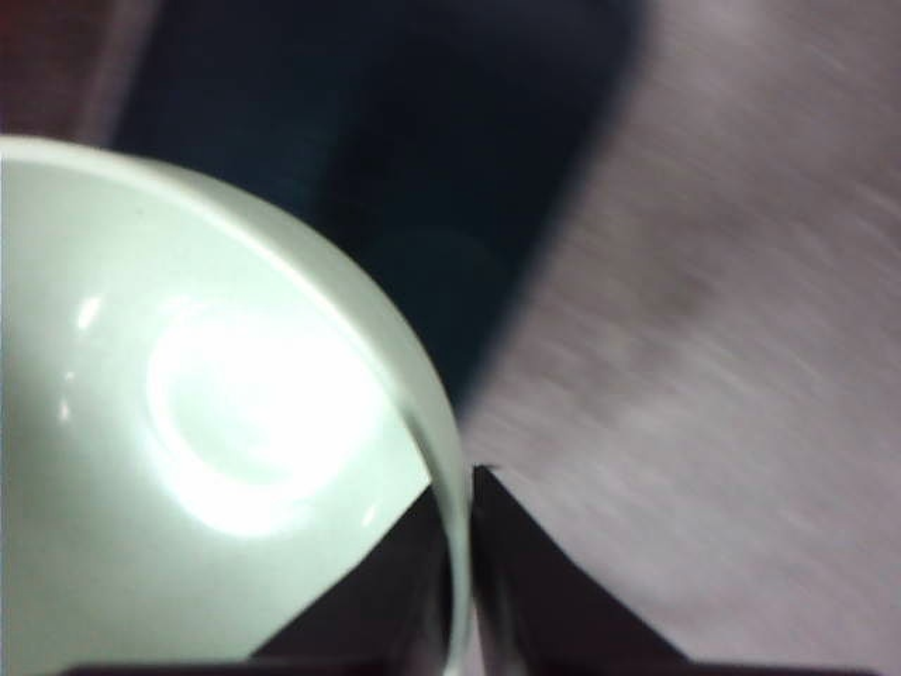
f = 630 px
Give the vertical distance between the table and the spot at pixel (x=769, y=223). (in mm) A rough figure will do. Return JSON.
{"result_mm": 0}
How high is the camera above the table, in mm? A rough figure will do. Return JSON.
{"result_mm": 225}
